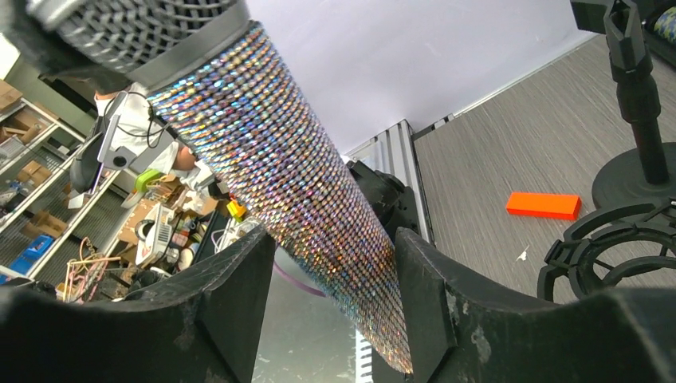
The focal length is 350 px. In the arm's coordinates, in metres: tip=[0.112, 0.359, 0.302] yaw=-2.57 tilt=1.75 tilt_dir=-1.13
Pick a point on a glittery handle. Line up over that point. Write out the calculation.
Glittery handle: pixel (303, 184)
Going straight down, the gripper lands: below the picture
Offset right in the picture ≈ 0.019 m
Offset up in the picture ≈ -0.023 m (as if seen from straight overhead; perspective puts the point's pixel above the landing spot)
Picture right, in the arm's axes = (cos(yaw), sin(yaw)) = (cos(-2.57), sin(-2.57)) = (-0.841, -0.541)
Picture up, in the arm's axes = (-sin(yaw), cos(yaw)) = (0.541, -0.841)
Move = offset right × picture right + offset up × picture up = 0.019 × (-0.841, -0.541) + (-0.023) × (0.541, -0.841) = (-0.028, 0.009) m
Goal = tip + move = (0.112, 0.359) + (-0.028, 0.009) = (0.084, 0.368) m
Distance to move = √((-0.028)² + 0.009²) = 0.029 m
Lined up before the move (within 0.02 m)? 0.029 ≥ 0.02, so no
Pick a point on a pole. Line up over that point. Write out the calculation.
Pole: pixel (638, 87)
Going straight down, the gripper lands: below the picture
Offset right in the picture ≈ 0.190 m
Offset up in the picture ≈ 0.150 m
Picture right, in the arm's axes = (cos(yaw), sin(yaw)) = (cos(-2.57), sin(-2.57)) = (-0.841, -0.541)
Picture up, in the arm's axes = (-sin(yaw), cos(yaw)) = (0.541, -0.841)
Move = offset right × picture right + offset up × picture up = 0.190 × (-0.841, -0.541) + 0.150 × (0.541, -0.841) = (-0.079, -0.229) m
Goal = tip + move = (0.112, 0.359) + (-0.079, -0.229) = (0.033, 0.130) m
Distance to move = √((-0.079)² + (-0.229)²) = 0.242 m
Lined up before the move (within 0.02 m)? 0.242 ≥ 0.02, so no
